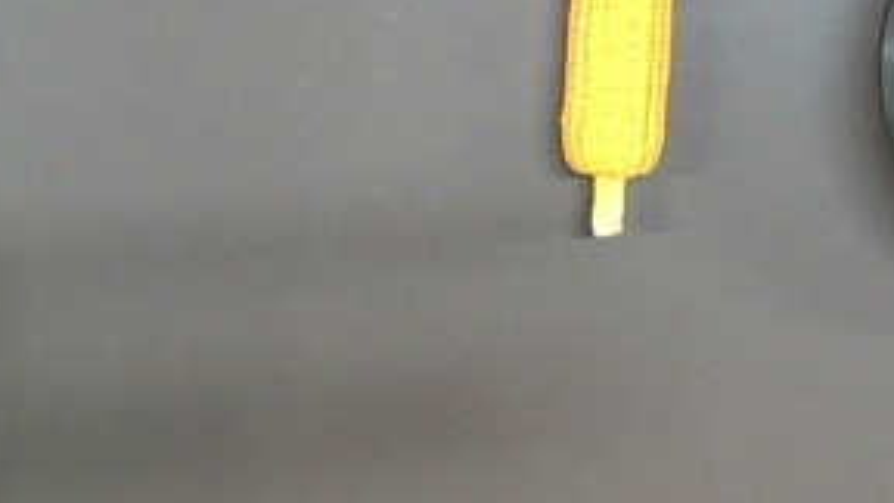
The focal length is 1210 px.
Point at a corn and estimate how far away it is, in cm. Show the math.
Location: (622, 20)
Endpoints: (569, 9), (674, 15)
Apparent span = √((674 − 569)² + (15 − 9)²) = 105 px
Actual span ≈ 4.9 cm
Depth = focal length × actual span ÷ apparent span = 1210 × 4.9 ÷ 105 = 56.5 cm
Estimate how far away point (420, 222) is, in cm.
60.7
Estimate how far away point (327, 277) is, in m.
0.61
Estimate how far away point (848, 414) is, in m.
0.62
